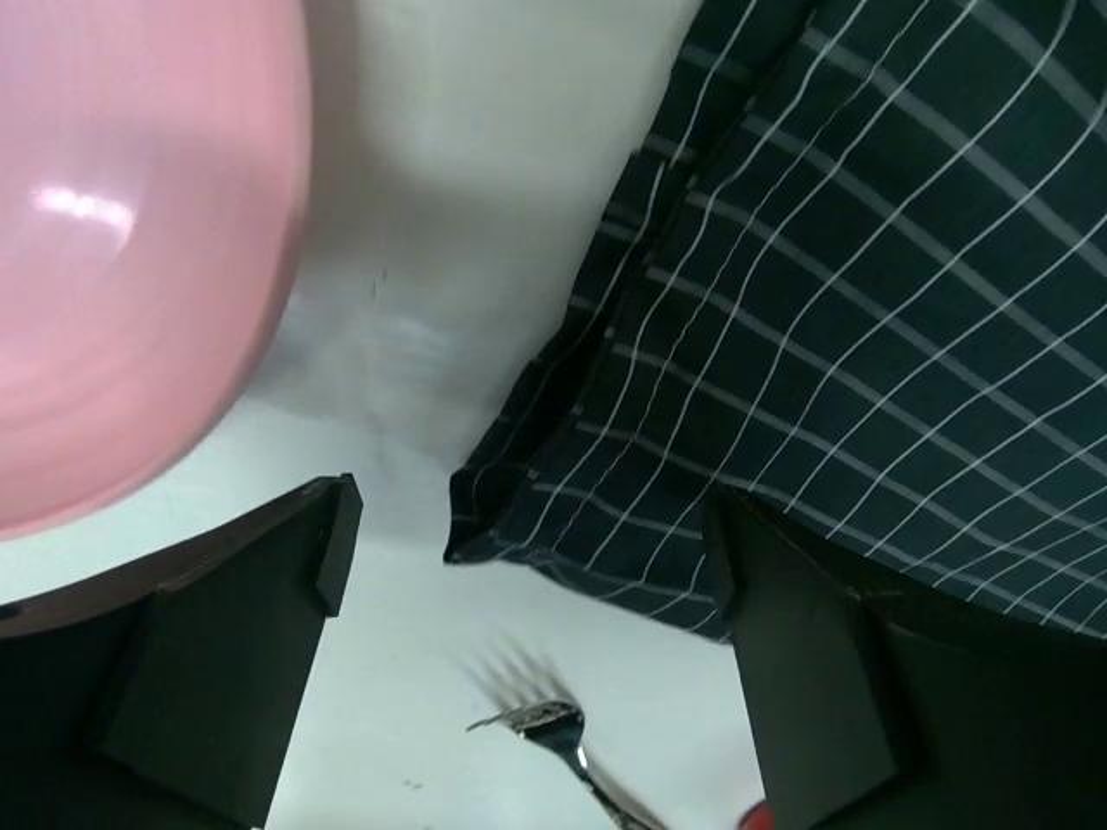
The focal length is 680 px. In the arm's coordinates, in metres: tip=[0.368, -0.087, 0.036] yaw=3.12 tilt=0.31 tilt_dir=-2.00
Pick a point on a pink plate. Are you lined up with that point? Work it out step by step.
Pink plate: pixel (121, 242)
Going straight down, the gripper lands at: (520, 457)
Offset right in the image: about -0.075 m
Offset up in the image: about 0.053 m
Image right, in the arm's axes = (cos(yaw), sin(yaw)) = (cos(3.12), sin(3.12)) = (-1.000, 0.022)
Image up, in the arm's axes = (-sin(yaw), cos(yaw)) = (-0.022, -1.000)
Move = offset right * image right + offset up * image up = -0.075 * (-1.000, 0.022) + 0.053 * (-0.022, -1.000) = (0.074, -0.055) m
New position = tip + move = (0.368, -0.087) + (0.074, -0.055) = (0.442, -0.142) m
Length of the move = sqrt(0.074^2 + (-0.055)^2) = 0.092 m
Lined up (within 0.02 m)? 0.092 >= 0.02, so no
